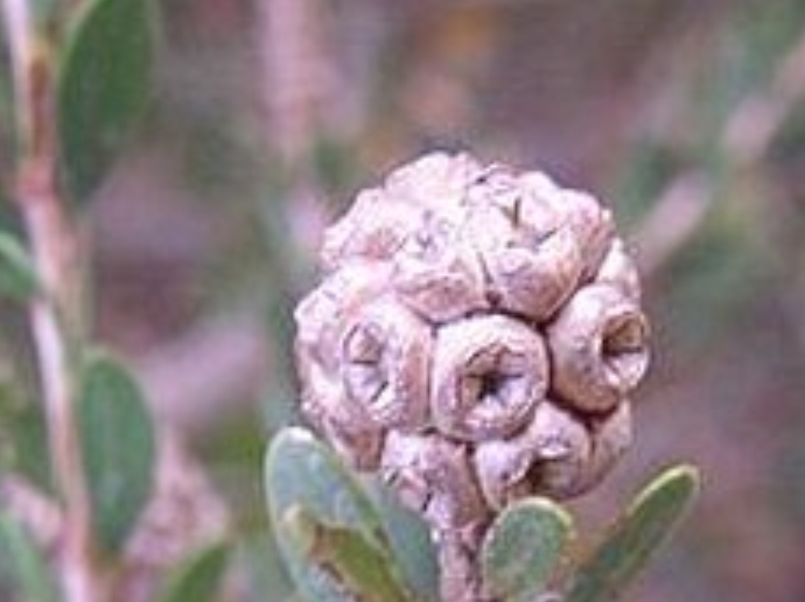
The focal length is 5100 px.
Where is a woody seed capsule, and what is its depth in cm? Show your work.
Location: (474, 337)
Opposite edges: (411, 166), (530, 491)
Size in pixels = sqrt((530 - 411)^2 + (491 - 166)^2) = 346 px
True size ≈ 1.3 cm
Depth = focal length * true size / size in pixels = 5100 * 1.3 / 346 = 19.2 cm
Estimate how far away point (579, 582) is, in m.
0.20
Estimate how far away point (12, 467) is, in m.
0.25
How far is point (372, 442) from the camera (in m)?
0.19
